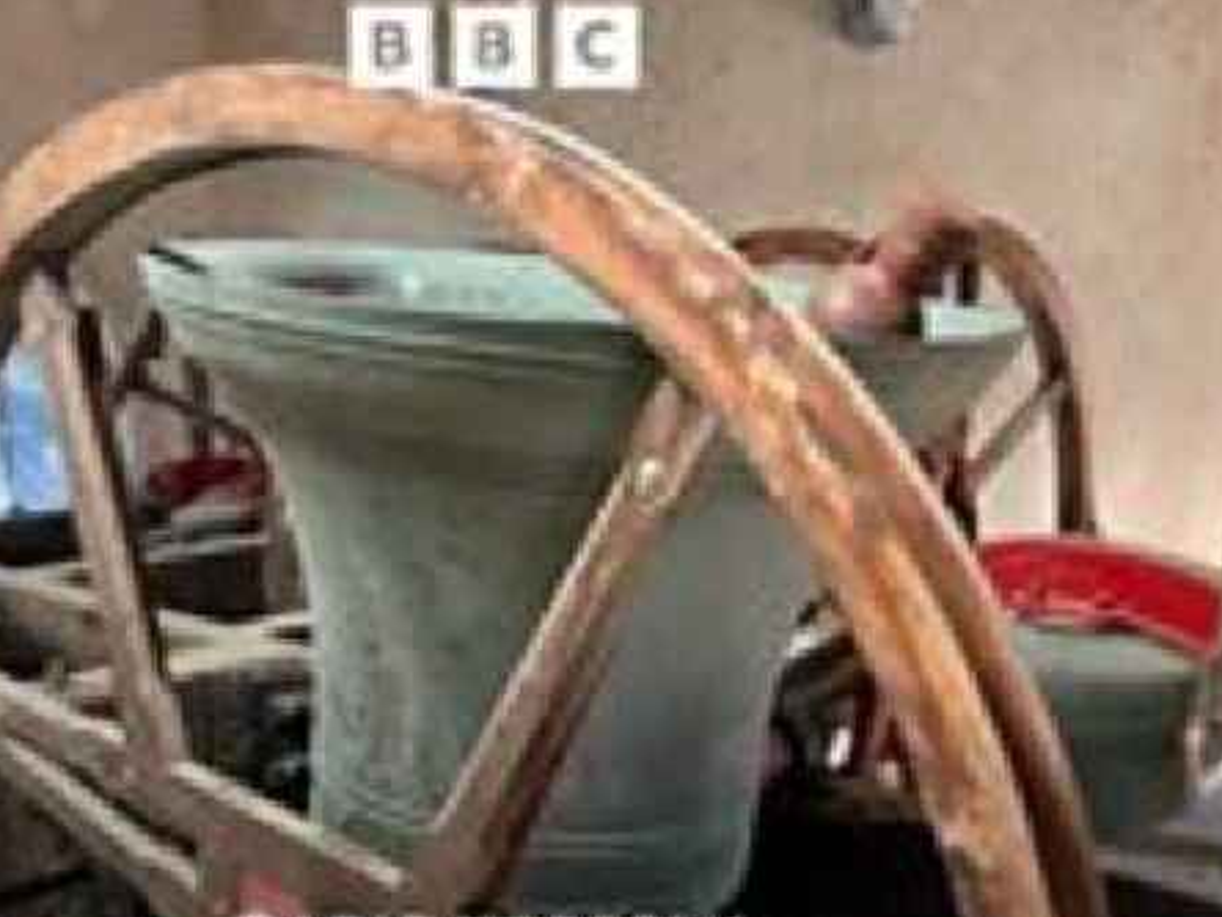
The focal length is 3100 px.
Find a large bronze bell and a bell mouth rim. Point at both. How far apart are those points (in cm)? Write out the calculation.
Large bronze bell: at (483, 530), depth ≈ 355.1 cm
Bell mouth rim: at (463, 304), depth ≈ 390.3 cm
Difference in the image plane ≈ 28.0 cm
Depth difference = 390.3 − 355.1 = 35.2 cm
Straight-line distance = √(difference in the image plane² + depth difference²) = √(28.0² + 35.2²) = 45.0 cm
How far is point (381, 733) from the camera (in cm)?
376.3
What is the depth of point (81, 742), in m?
4.047
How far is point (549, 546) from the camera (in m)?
3.533
